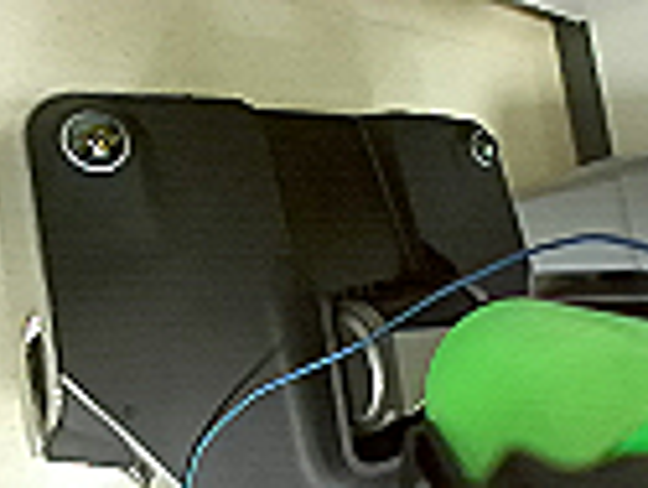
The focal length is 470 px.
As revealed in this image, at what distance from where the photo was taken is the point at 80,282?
41.6 centimetres

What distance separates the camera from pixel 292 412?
0.45 m

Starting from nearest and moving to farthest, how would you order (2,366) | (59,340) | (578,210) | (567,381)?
(567,381)
(59,340)
(2,366)
(578,210)

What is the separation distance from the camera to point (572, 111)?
55.64 inches

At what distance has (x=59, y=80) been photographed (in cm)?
70.8

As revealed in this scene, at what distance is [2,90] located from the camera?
0.67 m

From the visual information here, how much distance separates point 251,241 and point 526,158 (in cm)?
103.2

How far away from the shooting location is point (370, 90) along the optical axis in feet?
3.30

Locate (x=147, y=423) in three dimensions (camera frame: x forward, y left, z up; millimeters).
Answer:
(403, 145, -149)

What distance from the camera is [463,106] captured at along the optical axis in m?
1.16

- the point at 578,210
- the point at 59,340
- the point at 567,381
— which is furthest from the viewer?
the point at 578,210

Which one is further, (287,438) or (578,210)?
(578,210)

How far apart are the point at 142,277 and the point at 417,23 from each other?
3.134 ft

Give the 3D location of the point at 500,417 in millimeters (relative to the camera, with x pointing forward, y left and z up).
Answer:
(133, -51, -50)

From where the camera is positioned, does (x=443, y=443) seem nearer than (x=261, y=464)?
Yes

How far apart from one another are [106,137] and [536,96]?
1260 mm

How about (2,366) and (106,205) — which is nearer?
(106,205)

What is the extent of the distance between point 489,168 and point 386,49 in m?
0.47

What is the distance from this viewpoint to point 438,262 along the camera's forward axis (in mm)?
609

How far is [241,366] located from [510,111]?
1.11 m

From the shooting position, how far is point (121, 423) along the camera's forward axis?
39.6cm

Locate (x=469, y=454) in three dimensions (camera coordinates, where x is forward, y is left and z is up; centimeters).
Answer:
(13.6, -4.3, -6.2)

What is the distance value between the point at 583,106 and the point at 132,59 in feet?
4.15
